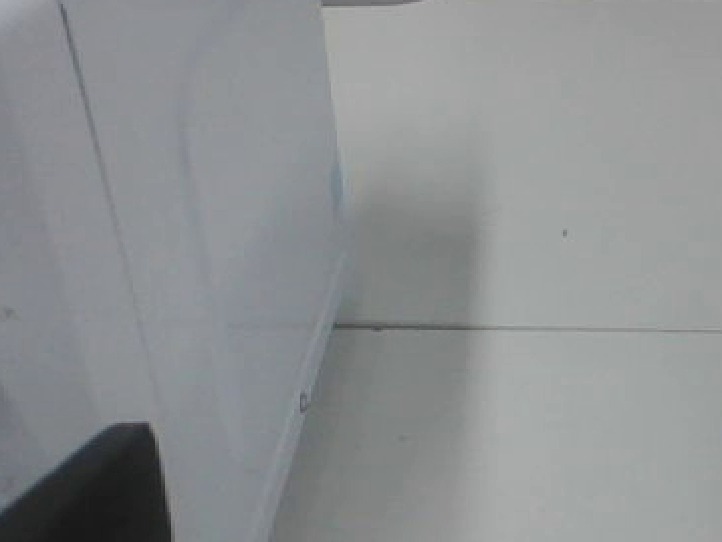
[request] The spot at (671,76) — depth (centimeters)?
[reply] 73.2
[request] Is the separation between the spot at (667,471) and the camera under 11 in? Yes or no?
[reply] No.
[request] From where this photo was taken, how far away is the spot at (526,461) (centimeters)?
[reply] 42.7
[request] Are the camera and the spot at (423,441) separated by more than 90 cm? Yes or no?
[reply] No.
